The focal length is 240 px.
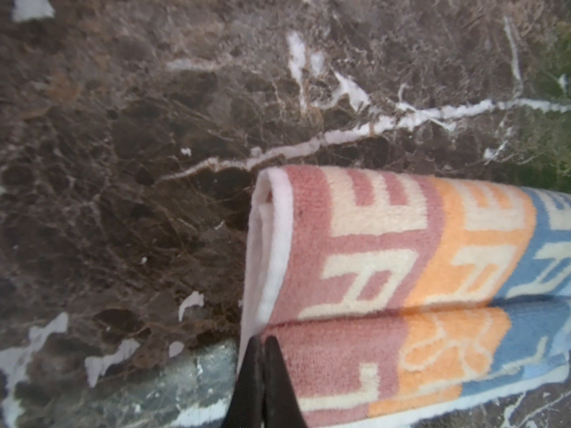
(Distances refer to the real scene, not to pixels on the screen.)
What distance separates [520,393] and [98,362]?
291 millimetres

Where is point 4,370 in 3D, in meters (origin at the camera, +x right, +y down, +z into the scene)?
(-0.095, 0.050, 0.071)

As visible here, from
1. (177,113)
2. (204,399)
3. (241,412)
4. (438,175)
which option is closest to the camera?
(241,412)

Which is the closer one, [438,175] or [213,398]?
[213,398]

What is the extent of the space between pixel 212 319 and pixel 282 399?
4.5cm

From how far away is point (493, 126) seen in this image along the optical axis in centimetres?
14.8

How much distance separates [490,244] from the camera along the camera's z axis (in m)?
0.12

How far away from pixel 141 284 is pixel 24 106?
0.06m

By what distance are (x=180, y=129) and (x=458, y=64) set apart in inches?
5.48

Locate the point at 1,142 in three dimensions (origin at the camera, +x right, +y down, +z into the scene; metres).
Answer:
(-0.086, -0.020, 0.063)

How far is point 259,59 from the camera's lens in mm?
91

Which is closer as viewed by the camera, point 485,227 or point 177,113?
point 177,113

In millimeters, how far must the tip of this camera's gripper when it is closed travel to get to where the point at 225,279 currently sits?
30

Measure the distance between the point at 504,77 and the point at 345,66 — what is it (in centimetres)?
10.2

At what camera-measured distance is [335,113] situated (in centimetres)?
10.7

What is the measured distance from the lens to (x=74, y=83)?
0.07 metres

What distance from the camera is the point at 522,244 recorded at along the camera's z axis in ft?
0.41

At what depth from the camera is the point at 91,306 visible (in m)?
0.08

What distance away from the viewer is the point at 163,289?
8.8cm

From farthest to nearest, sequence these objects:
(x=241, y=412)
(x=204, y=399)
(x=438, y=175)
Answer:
1. (x=438, y=175)
2. (x=204, y=399)
3. (x=241, y=412)

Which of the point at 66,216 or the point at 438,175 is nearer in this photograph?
the point at 66,216

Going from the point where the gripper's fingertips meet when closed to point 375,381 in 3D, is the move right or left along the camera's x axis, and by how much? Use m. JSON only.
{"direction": "right", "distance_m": 0.051}

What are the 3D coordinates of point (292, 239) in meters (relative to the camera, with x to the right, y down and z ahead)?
(0.001, 0.008, 0.077)

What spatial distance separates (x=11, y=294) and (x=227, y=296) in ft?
0.24

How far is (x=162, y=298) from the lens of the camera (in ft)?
0.29

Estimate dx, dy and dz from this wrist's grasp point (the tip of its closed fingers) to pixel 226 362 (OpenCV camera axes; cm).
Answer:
(-1.6, 1.0, 1.0)

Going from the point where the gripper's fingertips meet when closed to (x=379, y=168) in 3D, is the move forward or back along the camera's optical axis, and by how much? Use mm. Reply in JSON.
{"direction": "forward", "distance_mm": 27}
